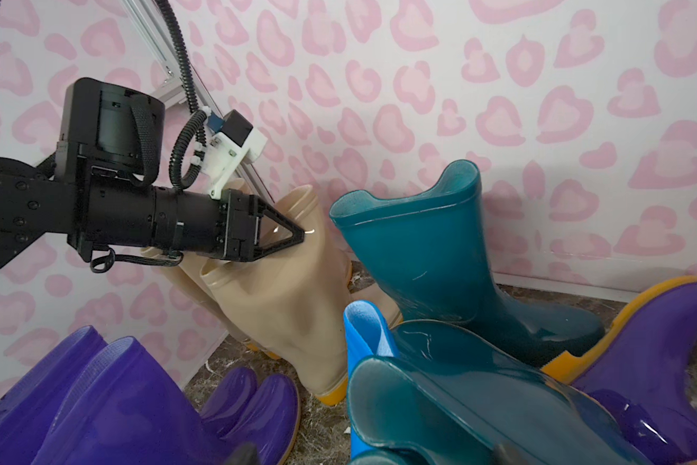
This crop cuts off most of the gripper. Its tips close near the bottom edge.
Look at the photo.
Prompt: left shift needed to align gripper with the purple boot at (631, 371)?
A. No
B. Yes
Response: A. No

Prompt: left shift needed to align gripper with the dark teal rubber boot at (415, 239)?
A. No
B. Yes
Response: A. No

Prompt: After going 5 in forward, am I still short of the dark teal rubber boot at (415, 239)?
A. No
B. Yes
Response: B. Yes

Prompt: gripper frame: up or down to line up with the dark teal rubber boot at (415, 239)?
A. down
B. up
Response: A. down

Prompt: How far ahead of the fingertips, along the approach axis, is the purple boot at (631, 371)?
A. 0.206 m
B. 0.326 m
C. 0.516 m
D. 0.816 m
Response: A. 0.206 m

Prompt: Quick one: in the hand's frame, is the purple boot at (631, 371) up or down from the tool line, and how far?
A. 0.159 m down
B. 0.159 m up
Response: A. 0.159 m down

